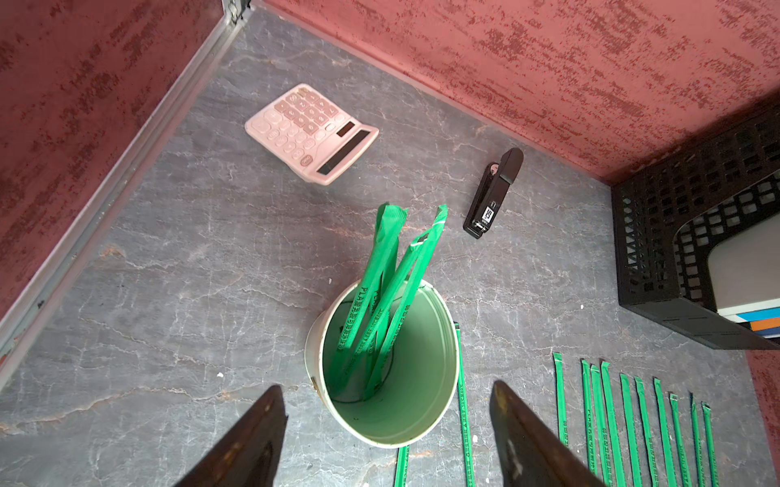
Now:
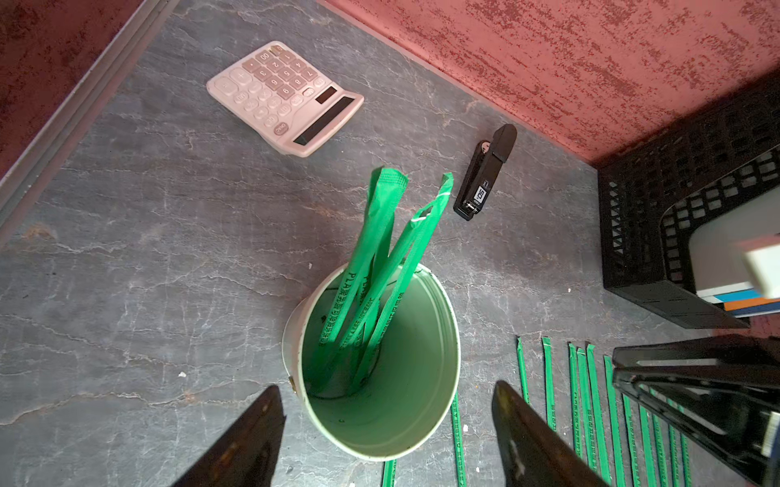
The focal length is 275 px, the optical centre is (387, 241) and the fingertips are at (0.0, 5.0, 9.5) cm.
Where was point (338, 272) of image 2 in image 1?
[353, 287]
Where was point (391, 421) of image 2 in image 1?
[399, 419]
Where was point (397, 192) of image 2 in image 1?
[399, 224]
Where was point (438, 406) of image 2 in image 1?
[439, 405]
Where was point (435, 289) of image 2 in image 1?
[437, 302]
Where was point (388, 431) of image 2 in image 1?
[396, 427]
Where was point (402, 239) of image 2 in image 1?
[404, 260]
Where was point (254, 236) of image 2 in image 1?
[282, 254]
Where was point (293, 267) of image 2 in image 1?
[315, 282]
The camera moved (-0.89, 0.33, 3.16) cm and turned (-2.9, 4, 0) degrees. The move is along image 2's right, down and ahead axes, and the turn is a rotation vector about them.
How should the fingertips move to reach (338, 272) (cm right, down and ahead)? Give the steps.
In image 1: (353, 287)
Lens distortion: small
With the camera's turn undone = (353, 287) rotated by (2.9, -4, 0) degrees = (334, 273)
Parallax in x = 334 − 338 = -4 px, too small to triangulate
Depth by eye ≈ 16.1 cm
Right of the camera = (x − centre x) × depth ÷ focal length = (338 − 387) × 16.1 ÷ 275 = -2.9 cm
Down from the camera = (y − centre y) × depth ÷ focal length = (272 − 241) × 16.1 ÷ 275 = 1.8 cm
From the fingertips = (right, down, depth) − fingertips = (-2.9, 1.8, 16.1) − (0.0, 5.0, 9.5) = (-2.9, -3.2, 6.6) cm
Between the fingers? no
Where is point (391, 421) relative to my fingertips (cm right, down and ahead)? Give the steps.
In image 1: (399, 419)
Lens distortion: small
With the camera's turn undone = (399, 419) rotated by (2.9, -4, 0) degrees = (380, 400)
Parallax in y = 400 − 421 = -21 px
Pixels from centre = 400 − 241 = 159 px
Depth = (focal length × move down − pixels from centre × move ahead) ÷ parallax = (275 × 0.33 − 159 × 3.16) ÷ (-21) = (90.75 − 502.44) ÷ (-21) = -411.69 ÷ (-21) = 19.6 cm
Right of the camera ≈ 0.3 cm
Down from the camera ≈ 12.0 cm
From the fingertips = (right, down, depth) − fingertips = (0.3, 12.0, 19.6) − (0.0, 5.0, 9.5) = (0.3, 7.0, 10.1) cm
Between the fingers? no
